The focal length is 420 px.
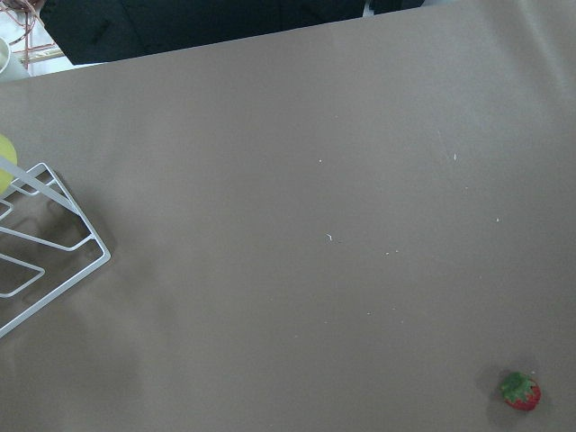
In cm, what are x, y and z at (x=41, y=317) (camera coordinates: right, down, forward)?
(-24.2, 9.7, 41.0)

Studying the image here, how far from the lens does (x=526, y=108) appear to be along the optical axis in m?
0.473

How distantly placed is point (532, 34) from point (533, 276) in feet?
0.978

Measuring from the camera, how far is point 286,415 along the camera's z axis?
1.251ft

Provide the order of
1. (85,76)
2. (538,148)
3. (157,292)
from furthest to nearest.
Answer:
1. (85,76)
2. (538,148)
3. (157,292)

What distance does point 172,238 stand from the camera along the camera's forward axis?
433 mm

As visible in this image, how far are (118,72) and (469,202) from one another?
0.425 m

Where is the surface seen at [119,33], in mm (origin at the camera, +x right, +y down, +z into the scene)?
(-214, -234, 528)

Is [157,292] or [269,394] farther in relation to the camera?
[157,292]

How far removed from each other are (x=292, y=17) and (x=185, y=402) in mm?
459

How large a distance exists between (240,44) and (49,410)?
1.434ft

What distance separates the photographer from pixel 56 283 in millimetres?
419

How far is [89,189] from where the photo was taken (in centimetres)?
45.0

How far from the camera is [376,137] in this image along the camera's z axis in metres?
0.465

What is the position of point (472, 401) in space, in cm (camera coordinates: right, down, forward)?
(16.9, 16.8, 38.3)

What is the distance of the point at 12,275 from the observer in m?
0.421

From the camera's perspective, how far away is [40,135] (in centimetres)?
47.0

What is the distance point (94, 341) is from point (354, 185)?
302mm

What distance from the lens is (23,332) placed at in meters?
0.406

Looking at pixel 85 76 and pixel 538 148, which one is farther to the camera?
pixel 85 76

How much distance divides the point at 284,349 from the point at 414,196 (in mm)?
206

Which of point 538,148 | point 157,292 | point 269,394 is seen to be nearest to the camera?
point 269,394

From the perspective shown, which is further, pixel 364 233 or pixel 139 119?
pixel 139 119
